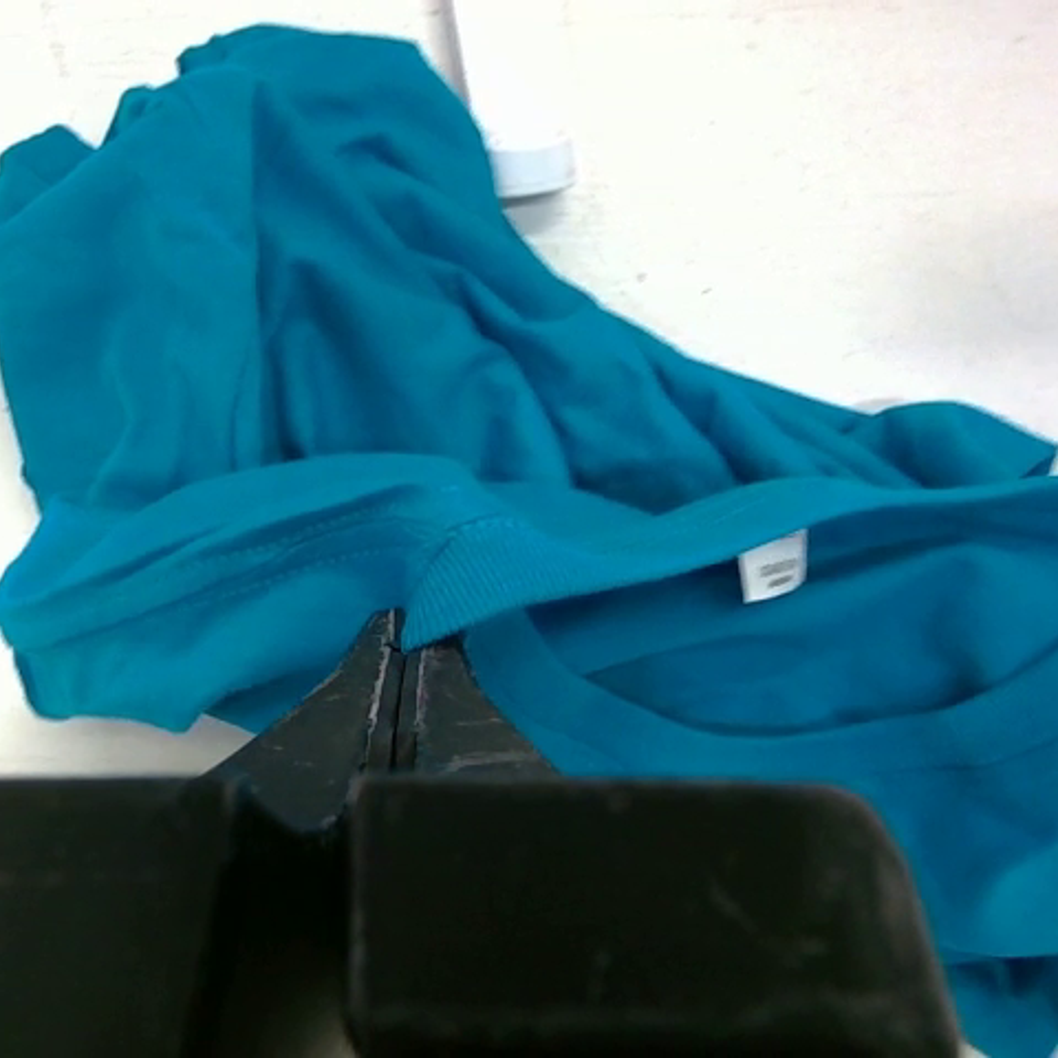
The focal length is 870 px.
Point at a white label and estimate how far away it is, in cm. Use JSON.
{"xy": [774, 567], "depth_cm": 20.0}
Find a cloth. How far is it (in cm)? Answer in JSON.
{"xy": [314, 402], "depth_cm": 22.9}
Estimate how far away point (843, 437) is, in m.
0.25
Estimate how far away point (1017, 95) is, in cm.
28.8
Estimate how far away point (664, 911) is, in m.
0.03
